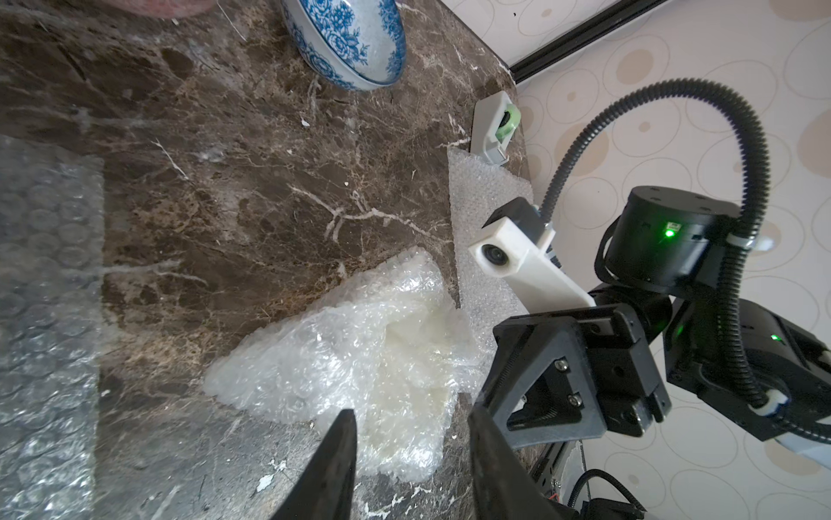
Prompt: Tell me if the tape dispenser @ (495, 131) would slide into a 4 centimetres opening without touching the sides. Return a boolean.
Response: False

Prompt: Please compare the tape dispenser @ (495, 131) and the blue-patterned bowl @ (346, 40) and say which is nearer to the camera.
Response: The blue-patterned bowl

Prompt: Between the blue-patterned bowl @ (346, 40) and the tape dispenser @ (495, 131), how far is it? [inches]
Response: 10.3 inches

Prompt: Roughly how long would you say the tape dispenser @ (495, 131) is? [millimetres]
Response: 111 millimetres

